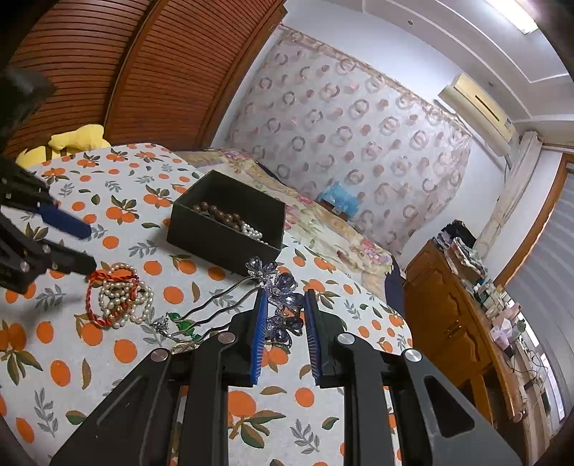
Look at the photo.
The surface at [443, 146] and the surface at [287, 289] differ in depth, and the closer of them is the surface at [287, 289].
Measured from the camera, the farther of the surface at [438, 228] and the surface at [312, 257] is the surface at [438, 228].
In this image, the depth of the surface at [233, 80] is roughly 109.5 cm.
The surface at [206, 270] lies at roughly 23.8 cm from the camera.
